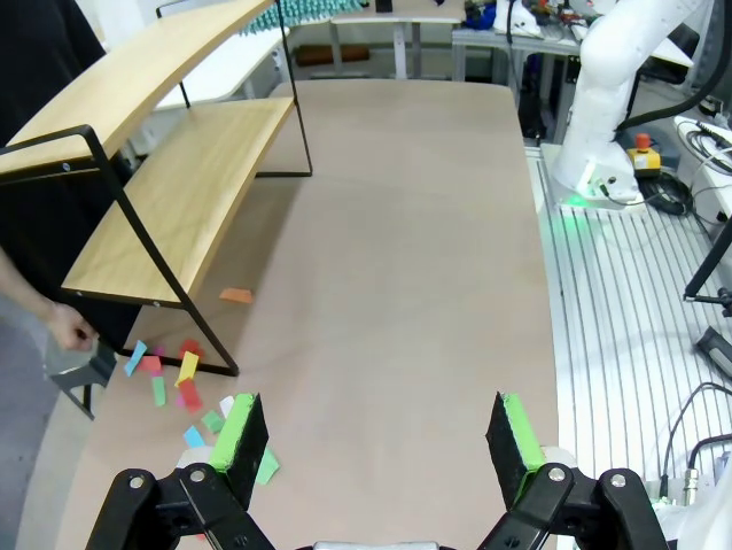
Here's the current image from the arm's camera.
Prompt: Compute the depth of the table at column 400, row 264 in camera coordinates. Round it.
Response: approx. 0.59 meters

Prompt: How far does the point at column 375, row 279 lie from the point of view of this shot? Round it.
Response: approx. 0.58 meters

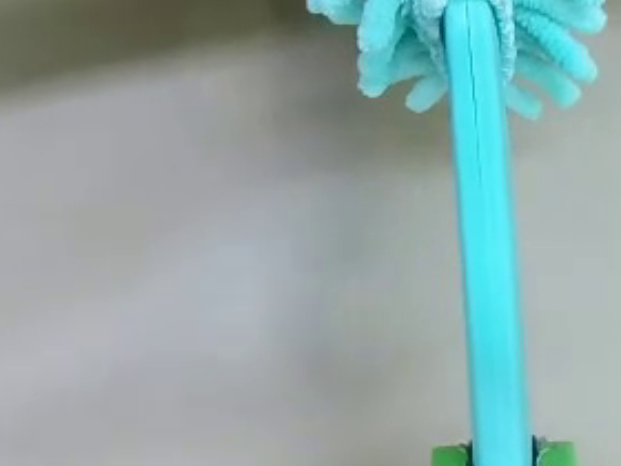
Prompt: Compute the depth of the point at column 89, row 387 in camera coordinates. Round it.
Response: approx. 0.24 meters

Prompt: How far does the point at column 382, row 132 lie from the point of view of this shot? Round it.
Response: approx. 0.26 meters

